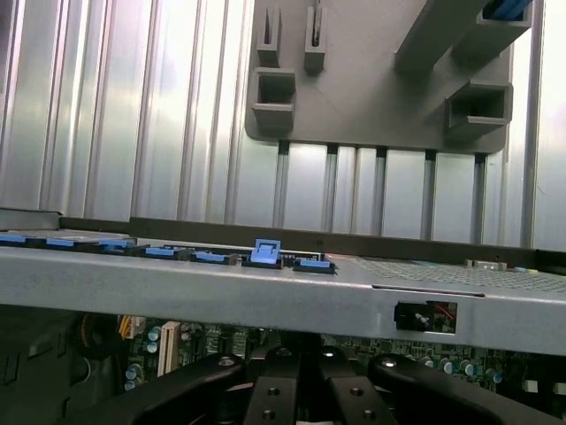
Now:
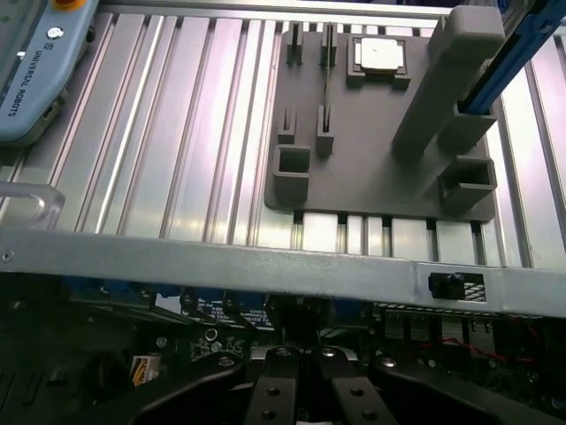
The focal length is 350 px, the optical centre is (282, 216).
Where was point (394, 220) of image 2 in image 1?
[390, 152]
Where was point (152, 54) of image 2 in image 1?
out of view
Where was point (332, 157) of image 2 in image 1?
[324, 74]
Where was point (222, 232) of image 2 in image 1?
[201, 166]
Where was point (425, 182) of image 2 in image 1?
[430, 106]
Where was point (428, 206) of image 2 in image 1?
[430, 136]
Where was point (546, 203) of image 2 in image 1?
out of view
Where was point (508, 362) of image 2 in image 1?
hidden
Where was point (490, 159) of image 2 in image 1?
[509, 85]
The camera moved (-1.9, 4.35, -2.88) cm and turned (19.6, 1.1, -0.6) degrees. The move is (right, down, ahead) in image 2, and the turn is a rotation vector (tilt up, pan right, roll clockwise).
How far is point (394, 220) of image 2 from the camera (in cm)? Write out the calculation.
Same point in image 1: (390, 152)
Lens distortion: small
Corrected for the turn = (390, 152) rotated by (-19.6, -1.1, 0.6) degrees = (382, 274)
Parallax in y = 274 - 220 = 54 px
Pixels from centre = 274 - 216 = 58 px
Depth = (focal length * move down - pixels from centre * move ahead) / parallax = (350 * 4.35 - 58 * (-2.88)) / 54 = (1522.5 - (-167.04)) / 54 = 1689.54 / 54 = 31.3 cm
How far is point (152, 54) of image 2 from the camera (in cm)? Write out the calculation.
Same point in image 1: out of view, so can't triangulate
Estimated depth ≈ 40.0 cm
